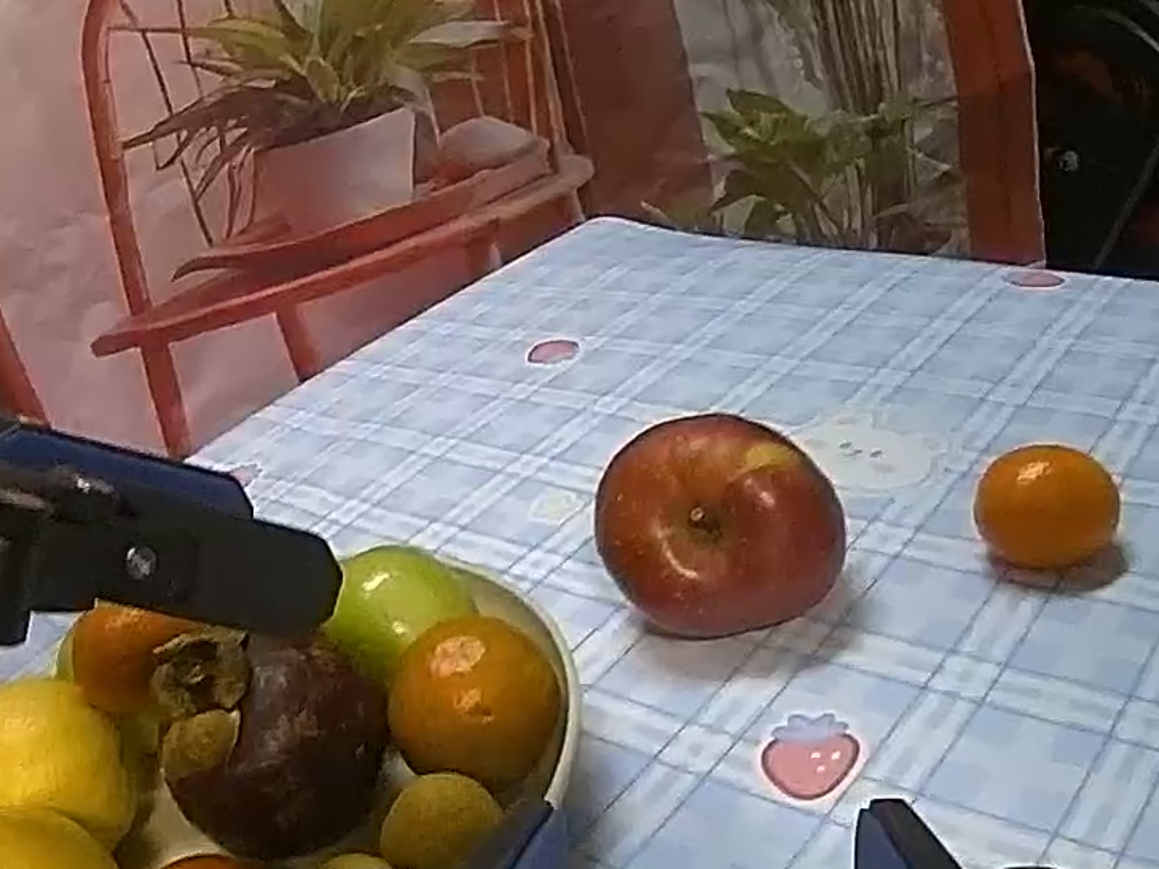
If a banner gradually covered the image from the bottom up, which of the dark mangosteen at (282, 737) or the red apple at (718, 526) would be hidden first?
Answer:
the dark mangosteen
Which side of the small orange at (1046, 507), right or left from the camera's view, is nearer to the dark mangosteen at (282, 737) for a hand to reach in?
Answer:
left
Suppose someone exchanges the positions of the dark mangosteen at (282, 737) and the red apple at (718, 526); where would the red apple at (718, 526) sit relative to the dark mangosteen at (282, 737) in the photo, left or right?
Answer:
left
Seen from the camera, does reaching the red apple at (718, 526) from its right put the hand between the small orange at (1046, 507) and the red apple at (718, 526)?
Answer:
yes
